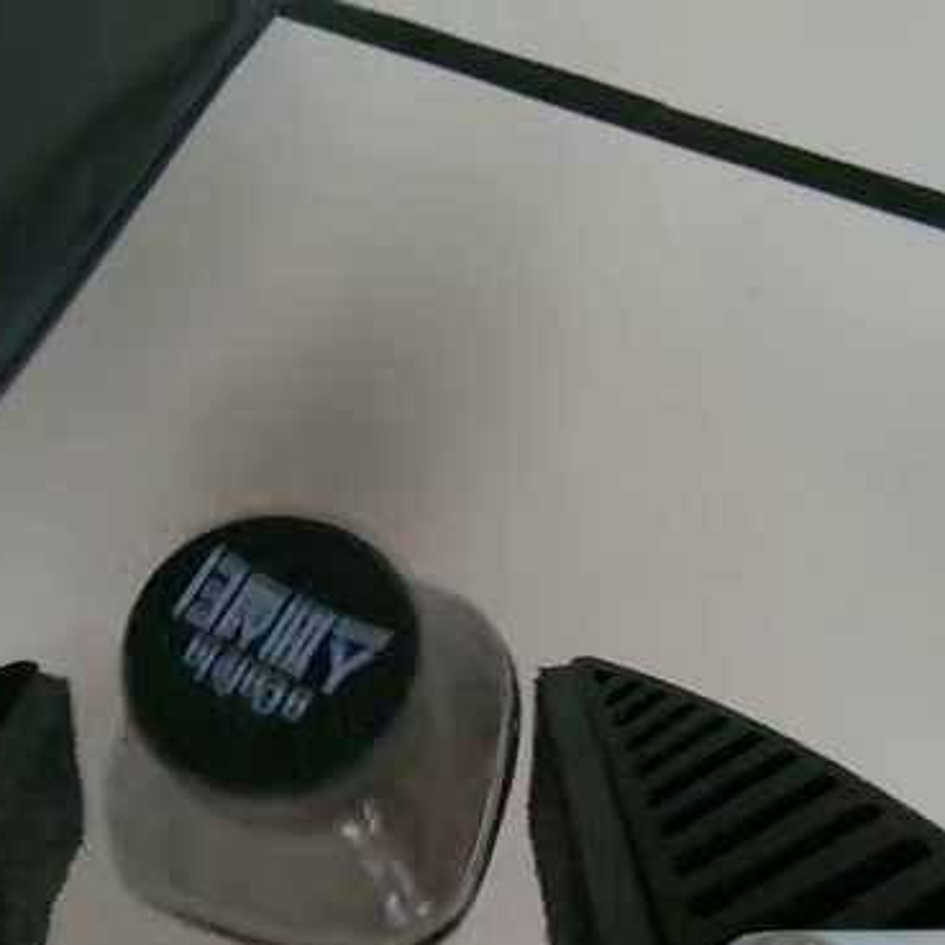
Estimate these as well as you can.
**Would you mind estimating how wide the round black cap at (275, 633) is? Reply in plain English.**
About 3.6 centimeters across.

